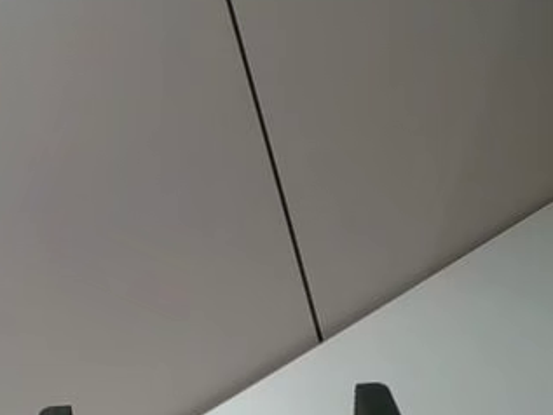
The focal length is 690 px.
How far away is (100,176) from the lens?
0.489 metres

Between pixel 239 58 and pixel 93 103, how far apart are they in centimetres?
12.4

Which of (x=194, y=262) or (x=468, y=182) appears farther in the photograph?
(x=468, y=182)

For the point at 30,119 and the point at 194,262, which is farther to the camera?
the point at 194,262

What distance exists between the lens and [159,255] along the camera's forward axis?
0.527m

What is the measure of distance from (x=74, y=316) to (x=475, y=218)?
41.5 centimetres

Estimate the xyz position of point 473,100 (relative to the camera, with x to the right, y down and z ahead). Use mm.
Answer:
(187, -104, 684)

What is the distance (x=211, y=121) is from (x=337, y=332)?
0.236 metres

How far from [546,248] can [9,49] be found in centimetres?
51.4

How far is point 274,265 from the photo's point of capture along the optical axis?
0.590m

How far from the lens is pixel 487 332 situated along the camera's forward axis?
0.578m

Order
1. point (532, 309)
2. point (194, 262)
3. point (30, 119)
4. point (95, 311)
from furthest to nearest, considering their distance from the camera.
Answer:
point (532, 309) → point (194, 262) → point (95, 311) → point (30, 119)

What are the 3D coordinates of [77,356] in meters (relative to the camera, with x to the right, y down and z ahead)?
(-0.149, 0.112, 0.503)

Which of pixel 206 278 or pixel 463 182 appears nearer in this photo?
pixel 206 278

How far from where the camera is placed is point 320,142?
1.944ft

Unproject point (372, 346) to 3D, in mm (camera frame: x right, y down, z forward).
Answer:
(79, 116, 594)

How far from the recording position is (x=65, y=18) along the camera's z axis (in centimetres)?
45.3

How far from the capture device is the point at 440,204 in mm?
685

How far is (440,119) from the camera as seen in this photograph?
665mm

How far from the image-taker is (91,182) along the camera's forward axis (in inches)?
19.11

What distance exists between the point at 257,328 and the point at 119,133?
8.26 inches

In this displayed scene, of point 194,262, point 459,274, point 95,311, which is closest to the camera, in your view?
point 95,311

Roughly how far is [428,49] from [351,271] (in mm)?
213
